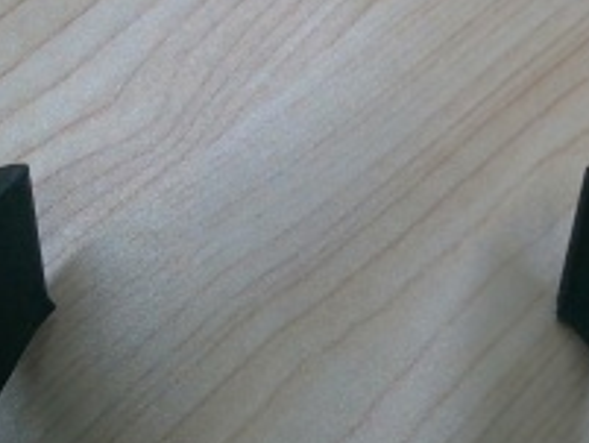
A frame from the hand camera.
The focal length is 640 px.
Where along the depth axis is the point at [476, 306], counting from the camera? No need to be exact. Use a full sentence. Along the camera's viewing axis, the point at [476, 306] is 105 mm out.
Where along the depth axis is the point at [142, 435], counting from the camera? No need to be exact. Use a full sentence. Along the camera's viewing axis, the point at [142, 435] is 94 mm out.
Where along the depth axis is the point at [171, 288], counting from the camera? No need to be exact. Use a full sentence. Along the camera's viewing axis, the point at [171, 288] is 103 mm out.
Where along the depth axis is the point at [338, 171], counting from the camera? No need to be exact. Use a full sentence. Along the camera's viewing axis, the point at [338, 171] is 113 mm out.
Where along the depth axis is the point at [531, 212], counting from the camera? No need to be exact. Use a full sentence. Along the camera's viewing axis, the point at [531, 212] is 112 mm out.
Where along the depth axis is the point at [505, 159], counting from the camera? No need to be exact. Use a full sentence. Along the camera's viewing axis, the point at [505, 159] is 116 mm out.
